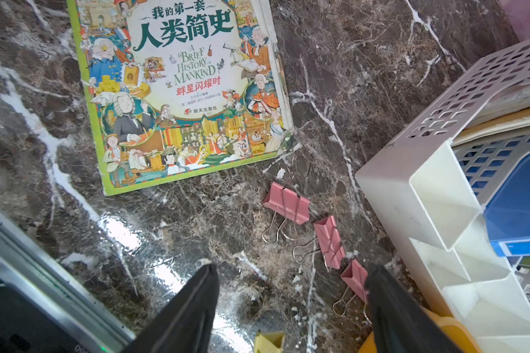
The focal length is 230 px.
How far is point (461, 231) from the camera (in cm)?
23.5
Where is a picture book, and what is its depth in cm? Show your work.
Location: (181, 70)
Edges: (80, 68), (273, 31)
Size in the image = √((273 − 80)² + (68 − 31)²) = 197 px
Actual size ≈ 18.7 cm
Depth = focal length × actual size / size in the image = 230 × 18.7 / 197 = 21.8 cm
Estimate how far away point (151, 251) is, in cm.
22.2
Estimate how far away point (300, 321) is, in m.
0.265
